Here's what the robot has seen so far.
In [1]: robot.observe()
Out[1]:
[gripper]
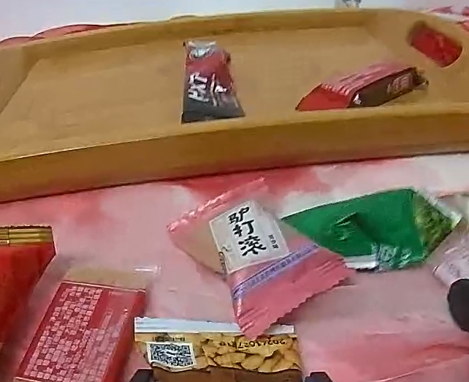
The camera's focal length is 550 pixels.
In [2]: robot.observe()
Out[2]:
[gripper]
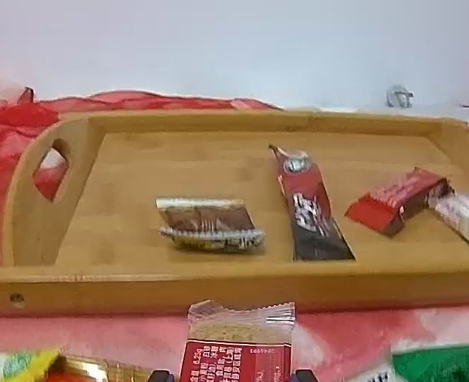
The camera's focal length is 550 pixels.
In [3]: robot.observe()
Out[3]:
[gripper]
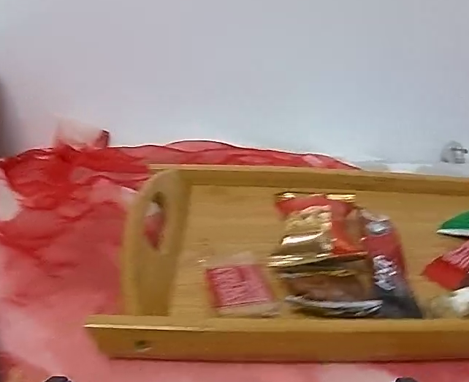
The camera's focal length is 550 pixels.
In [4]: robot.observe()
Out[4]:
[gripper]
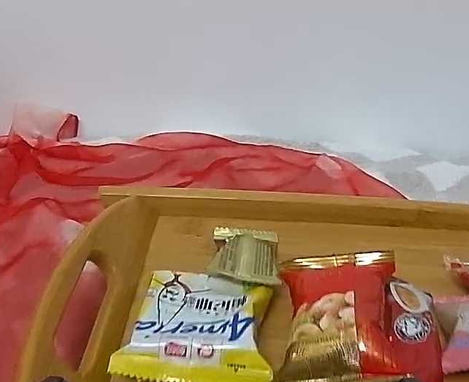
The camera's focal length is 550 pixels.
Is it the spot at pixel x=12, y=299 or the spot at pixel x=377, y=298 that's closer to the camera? The spot at pixel x=377, y=298.
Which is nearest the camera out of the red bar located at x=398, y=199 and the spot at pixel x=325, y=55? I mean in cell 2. The red bar located at x=398, y=199.
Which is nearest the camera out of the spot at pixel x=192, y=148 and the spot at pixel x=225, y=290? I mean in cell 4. The spot at pixel x=225, y=290.
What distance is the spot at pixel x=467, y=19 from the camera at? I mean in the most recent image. 50.7 centimetres.
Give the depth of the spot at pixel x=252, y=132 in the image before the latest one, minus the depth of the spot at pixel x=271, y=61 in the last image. 17.8 centimetres.
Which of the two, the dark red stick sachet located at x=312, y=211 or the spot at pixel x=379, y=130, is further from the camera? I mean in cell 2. The spot at pixel x=379, y=130.
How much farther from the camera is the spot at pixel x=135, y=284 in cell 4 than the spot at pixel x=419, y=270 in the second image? 5.0 centimetres.
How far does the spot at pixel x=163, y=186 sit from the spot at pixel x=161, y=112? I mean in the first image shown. 7.6 centimetres.
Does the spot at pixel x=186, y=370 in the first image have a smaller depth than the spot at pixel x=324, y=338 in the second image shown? Yes.
